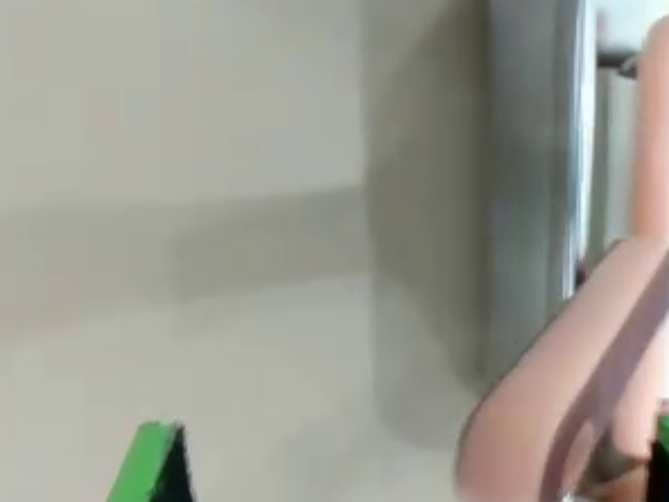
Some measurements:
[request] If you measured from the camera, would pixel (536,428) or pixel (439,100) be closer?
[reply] Pixel (536,428)
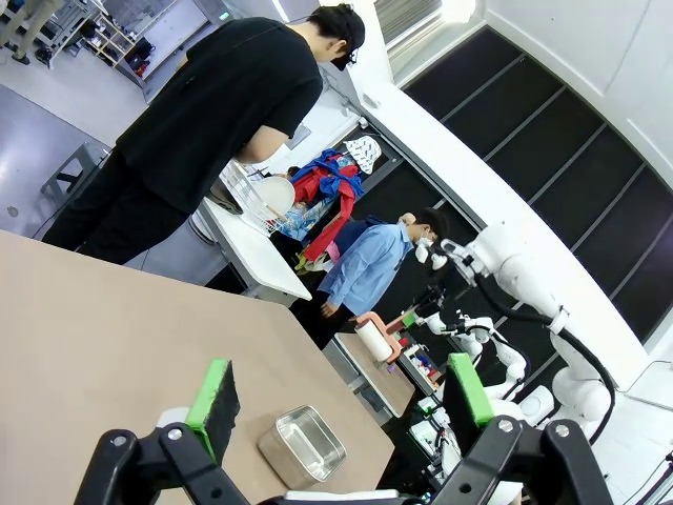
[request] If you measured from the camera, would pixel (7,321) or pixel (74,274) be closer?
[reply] Pixel (7,321)
